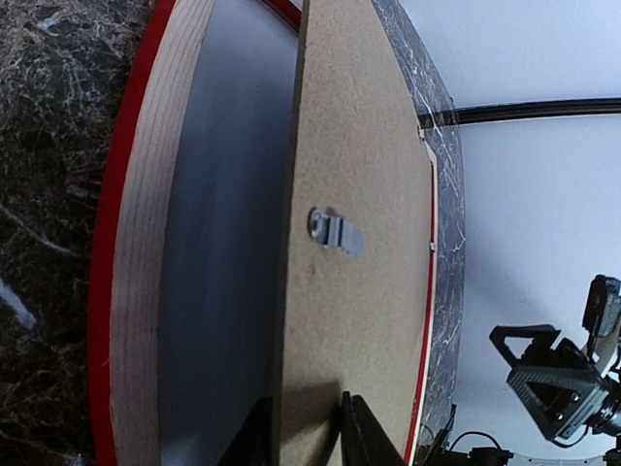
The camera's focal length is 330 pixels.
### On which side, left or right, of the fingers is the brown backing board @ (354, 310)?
Right

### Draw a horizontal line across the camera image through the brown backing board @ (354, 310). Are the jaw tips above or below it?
Below

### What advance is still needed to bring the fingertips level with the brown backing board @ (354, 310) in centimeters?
2.1 cm

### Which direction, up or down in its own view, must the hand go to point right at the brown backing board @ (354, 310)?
Up

